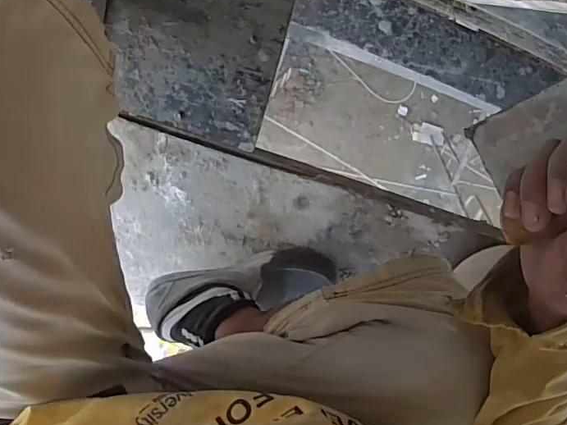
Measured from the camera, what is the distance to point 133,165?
69.1 centimetres

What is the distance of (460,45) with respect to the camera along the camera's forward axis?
2175mm

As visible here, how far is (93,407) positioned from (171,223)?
0.41 metres

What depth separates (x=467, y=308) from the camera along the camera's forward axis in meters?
0.32

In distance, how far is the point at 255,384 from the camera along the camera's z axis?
0.41m

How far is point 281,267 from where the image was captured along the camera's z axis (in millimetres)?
702

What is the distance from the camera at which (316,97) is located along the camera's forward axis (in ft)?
17.67

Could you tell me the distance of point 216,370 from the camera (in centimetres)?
45.2

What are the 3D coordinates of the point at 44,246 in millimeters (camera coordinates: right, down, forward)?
(-124, 21, 244)

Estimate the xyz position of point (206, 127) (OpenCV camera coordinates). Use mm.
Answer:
(-102, -113, 662)

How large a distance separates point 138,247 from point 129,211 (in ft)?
0.19

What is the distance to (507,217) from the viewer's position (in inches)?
10.98

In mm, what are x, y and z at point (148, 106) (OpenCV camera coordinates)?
(-183, -143, 656)

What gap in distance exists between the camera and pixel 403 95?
516.3 cm
